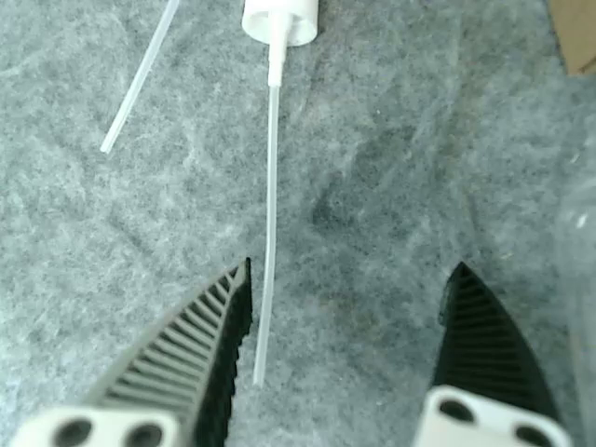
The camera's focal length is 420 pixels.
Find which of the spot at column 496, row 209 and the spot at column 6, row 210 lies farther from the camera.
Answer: The spot at column 6, row 210
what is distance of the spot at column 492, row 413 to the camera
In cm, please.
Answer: 7.0 cm
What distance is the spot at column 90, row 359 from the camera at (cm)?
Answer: 14.2 cm
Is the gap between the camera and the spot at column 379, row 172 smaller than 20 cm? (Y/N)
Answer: Y
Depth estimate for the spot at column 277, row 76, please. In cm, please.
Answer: 12.3 cm
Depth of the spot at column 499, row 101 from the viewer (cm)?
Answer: 12.3 cm
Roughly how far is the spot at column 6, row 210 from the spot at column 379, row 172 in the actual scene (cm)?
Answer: 12.9 cm
